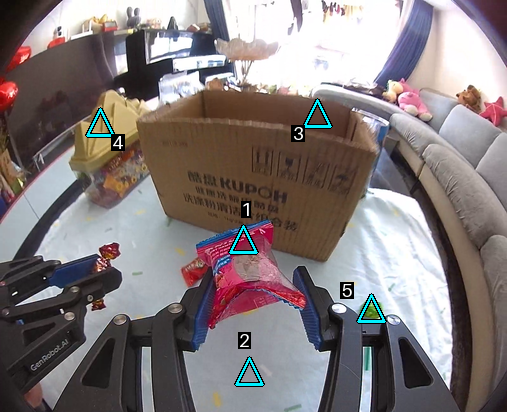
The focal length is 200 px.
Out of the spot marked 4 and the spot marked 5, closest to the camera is the spot marked 5.
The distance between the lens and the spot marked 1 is 116 mm.
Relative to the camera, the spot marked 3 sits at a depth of 228 mm.
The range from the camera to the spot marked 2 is 137 mm.
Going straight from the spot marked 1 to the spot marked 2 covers 128 mm.
